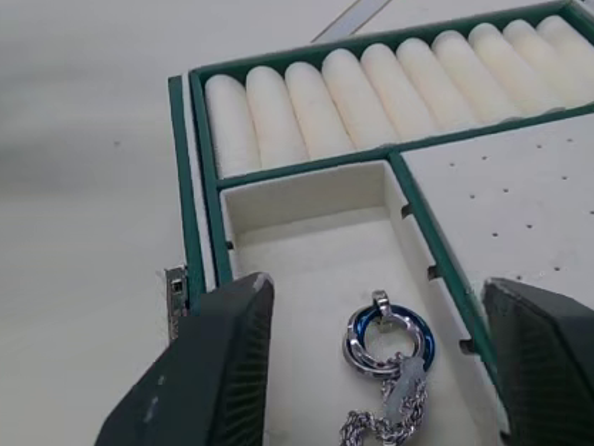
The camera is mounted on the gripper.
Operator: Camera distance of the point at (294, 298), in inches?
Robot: 6.2
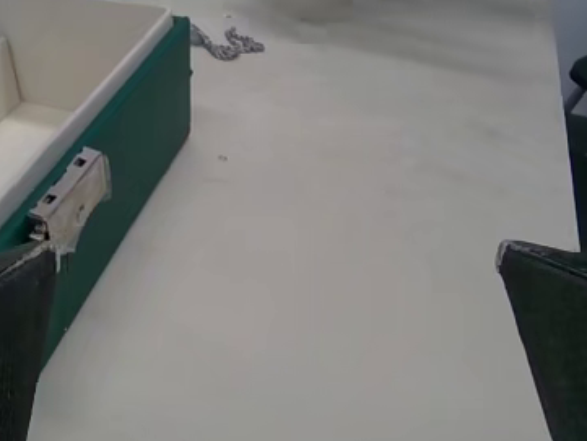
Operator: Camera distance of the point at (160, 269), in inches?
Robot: 9.0
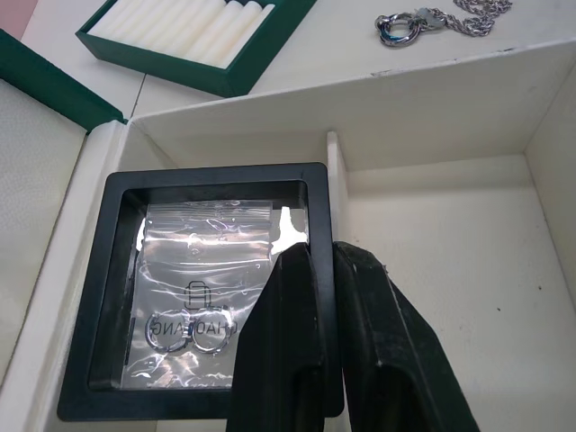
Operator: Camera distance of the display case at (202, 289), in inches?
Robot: 3.8
